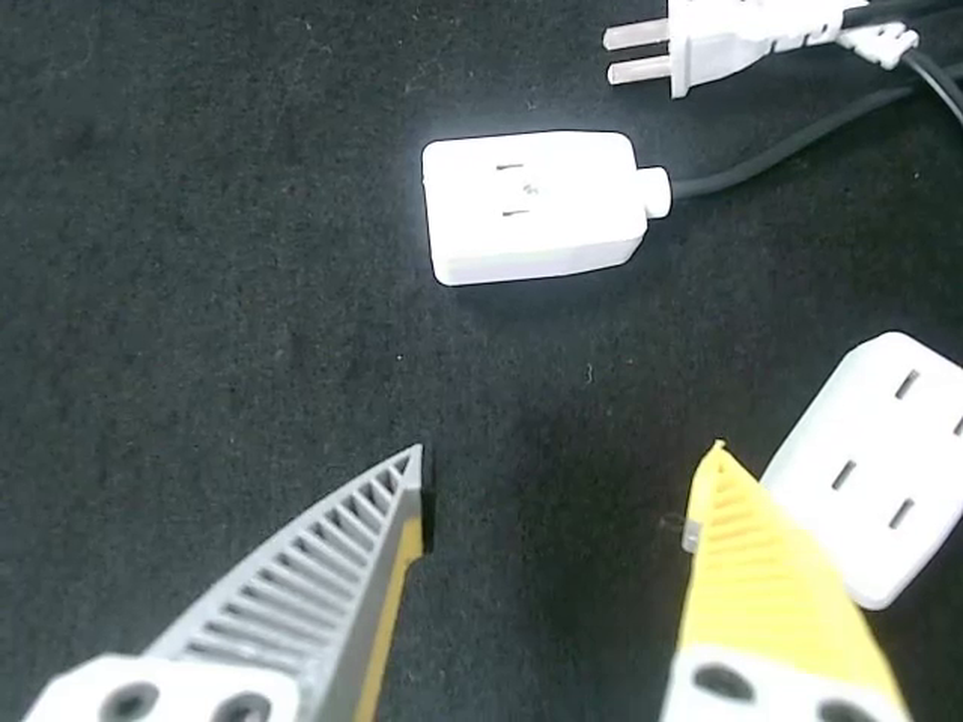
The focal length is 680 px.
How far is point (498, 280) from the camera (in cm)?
17.2
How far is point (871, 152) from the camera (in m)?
0.17
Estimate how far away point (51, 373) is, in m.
0.18
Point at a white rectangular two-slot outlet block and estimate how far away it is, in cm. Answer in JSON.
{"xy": [527, 206], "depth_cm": 15.3}
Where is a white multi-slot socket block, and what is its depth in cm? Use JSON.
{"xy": [880, 467], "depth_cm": 13.0}
